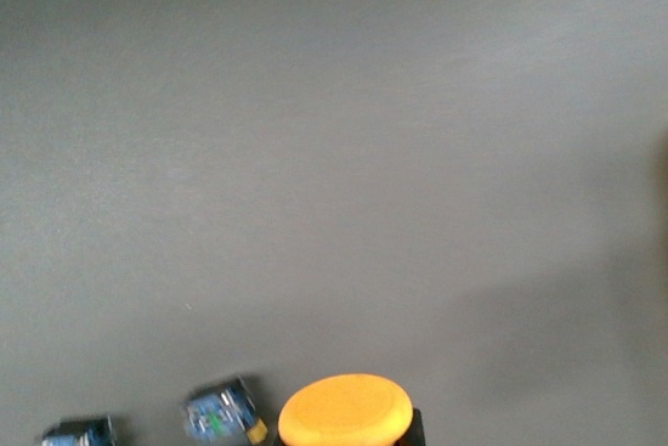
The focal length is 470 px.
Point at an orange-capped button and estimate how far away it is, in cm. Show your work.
Pixel: (345, 419)
Endpoints: (281, 434), (411, 405)
Apparent size = √((411 - 281)² + (434 - 405)²) = 133 px
Real size ≈ 3.9 cm
Distance from the camera = focal length × real size / apparent size = 470 × 3.9 / 133 = 13.8 cm
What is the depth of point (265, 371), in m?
0.316
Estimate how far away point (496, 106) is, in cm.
28.3
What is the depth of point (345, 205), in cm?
29.3
